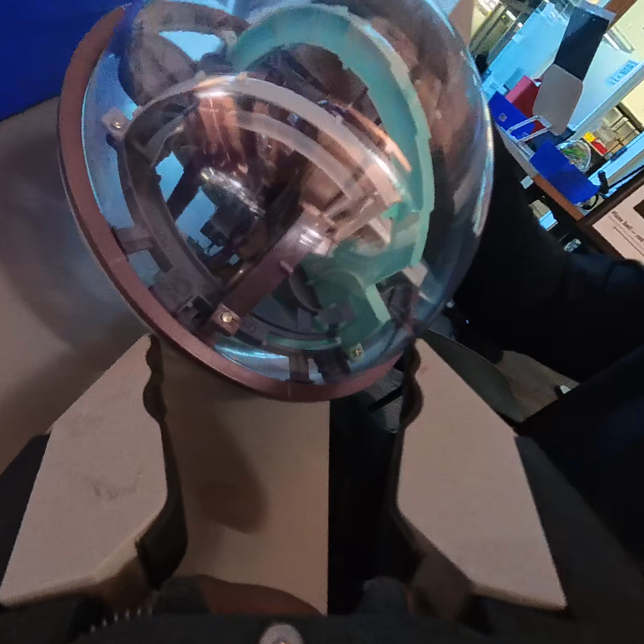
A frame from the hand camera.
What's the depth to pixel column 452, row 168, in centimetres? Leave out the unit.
14.1
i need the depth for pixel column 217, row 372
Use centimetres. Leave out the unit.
12.4
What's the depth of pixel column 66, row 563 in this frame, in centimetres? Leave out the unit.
5.5
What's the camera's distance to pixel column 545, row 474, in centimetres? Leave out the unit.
8.0
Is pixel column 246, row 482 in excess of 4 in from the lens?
yes
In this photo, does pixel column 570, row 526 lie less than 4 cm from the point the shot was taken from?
no
